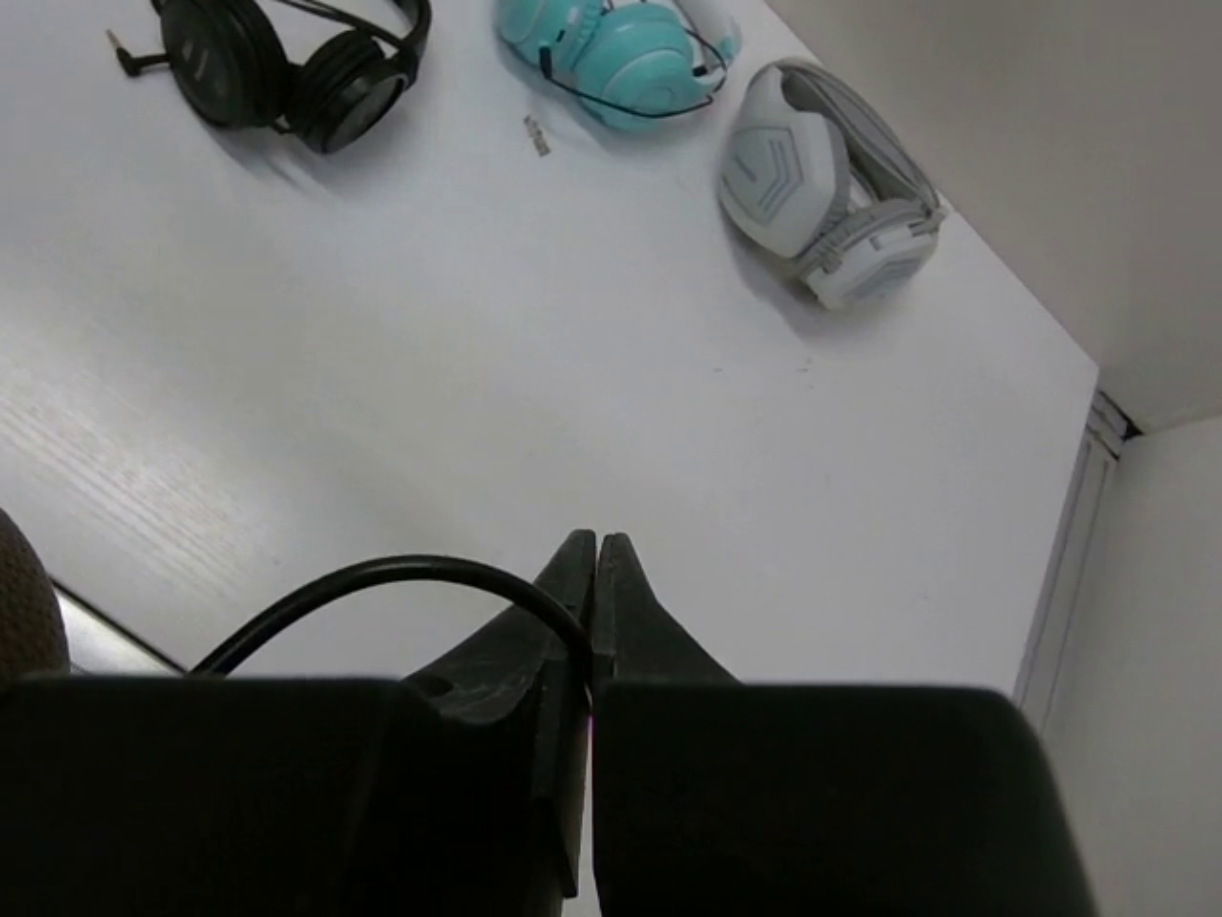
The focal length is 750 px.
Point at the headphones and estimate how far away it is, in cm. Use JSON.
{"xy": [821, 182], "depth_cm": 50.1}
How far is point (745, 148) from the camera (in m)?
0.54
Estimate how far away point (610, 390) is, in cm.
48.9
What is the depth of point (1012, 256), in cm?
74.1
